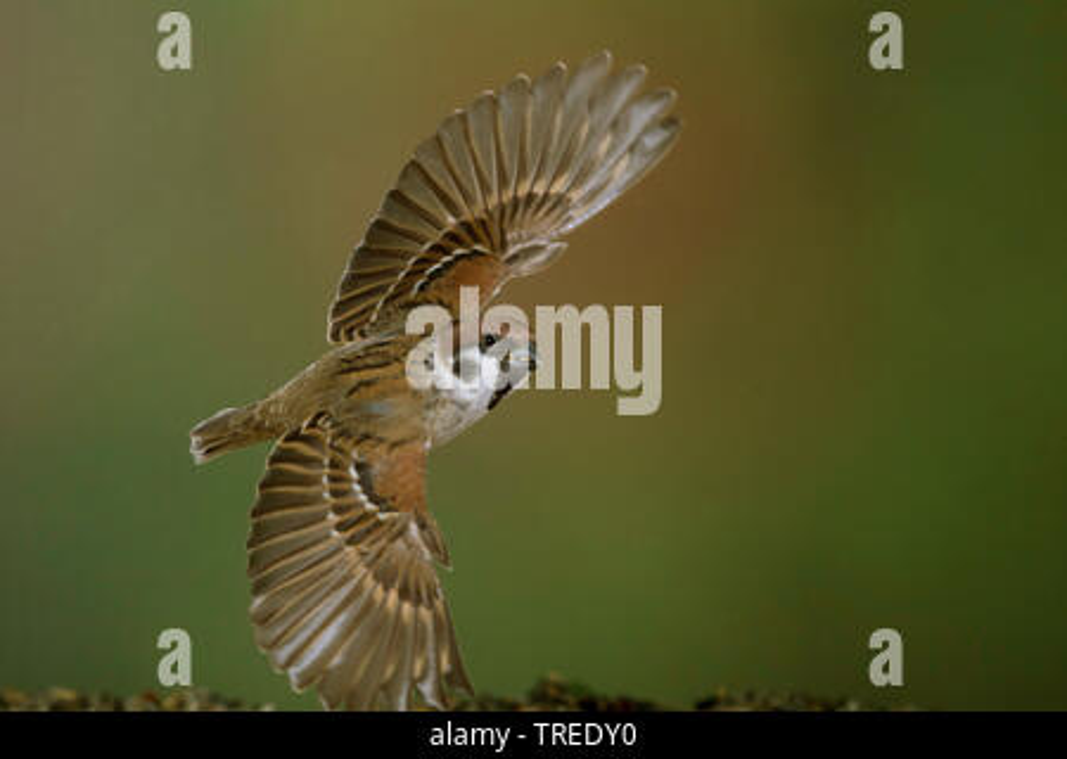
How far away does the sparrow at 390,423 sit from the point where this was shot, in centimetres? about 52.5 cm
